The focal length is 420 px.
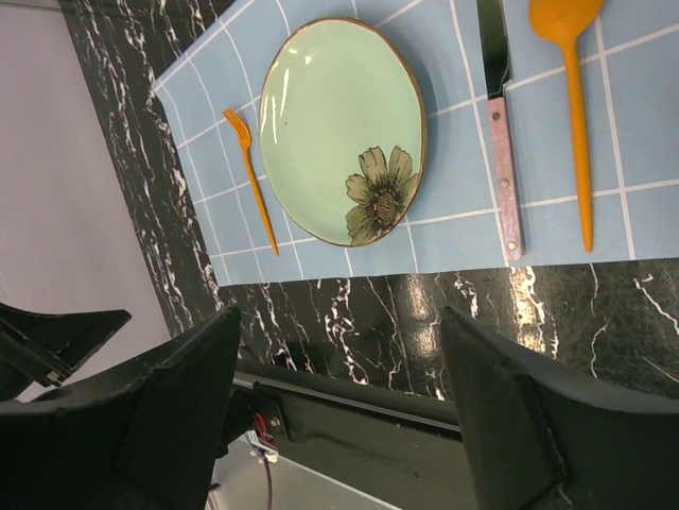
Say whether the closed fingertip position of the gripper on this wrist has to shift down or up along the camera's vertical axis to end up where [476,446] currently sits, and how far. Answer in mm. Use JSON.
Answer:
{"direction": "down", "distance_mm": 31}

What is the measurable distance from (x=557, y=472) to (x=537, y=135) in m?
0.261

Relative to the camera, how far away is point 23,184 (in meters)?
0.725

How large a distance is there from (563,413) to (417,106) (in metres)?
0.290

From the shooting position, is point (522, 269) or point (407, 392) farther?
point (407, 392)

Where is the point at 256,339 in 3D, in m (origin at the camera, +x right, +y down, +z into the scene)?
(-0.129, 0.118, 0.614)

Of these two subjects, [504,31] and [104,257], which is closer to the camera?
[504,31]

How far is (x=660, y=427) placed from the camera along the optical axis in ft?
0.154

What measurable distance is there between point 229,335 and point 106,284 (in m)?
0.803

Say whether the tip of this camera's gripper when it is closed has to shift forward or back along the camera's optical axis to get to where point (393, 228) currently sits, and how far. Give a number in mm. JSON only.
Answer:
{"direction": "forward", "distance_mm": 207}

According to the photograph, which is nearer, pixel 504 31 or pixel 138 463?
pixel 138 463

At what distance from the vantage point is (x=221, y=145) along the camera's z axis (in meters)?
0.528

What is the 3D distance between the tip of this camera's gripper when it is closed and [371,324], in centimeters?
30.0

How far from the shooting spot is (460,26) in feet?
0.958

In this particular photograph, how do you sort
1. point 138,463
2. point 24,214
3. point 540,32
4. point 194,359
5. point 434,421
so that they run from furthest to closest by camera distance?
point 24,214
point 434,421
point 540,32
point 194,359
point 138,463

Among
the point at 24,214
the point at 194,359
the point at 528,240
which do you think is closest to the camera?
the point at 194,359

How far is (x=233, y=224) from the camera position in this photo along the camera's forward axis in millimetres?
560

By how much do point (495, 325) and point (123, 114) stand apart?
0.673 meters

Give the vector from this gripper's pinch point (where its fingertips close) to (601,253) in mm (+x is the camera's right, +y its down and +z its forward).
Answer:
(174, -24, 126)

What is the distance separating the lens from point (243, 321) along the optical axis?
0.623 m

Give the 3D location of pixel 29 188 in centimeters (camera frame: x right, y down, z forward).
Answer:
(-55.9, -12.6, 73.0)

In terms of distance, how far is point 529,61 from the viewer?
27.0 cm

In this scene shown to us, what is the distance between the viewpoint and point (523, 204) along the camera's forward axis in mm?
301

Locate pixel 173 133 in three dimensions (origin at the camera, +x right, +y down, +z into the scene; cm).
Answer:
(-24.7, -18.3, 59.8)

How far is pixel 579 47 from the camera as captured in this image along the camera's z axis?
250 millimetres

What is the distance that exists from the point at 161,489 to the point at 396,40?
1.109 ft

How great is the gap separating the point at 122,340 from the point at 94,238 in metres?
0.209
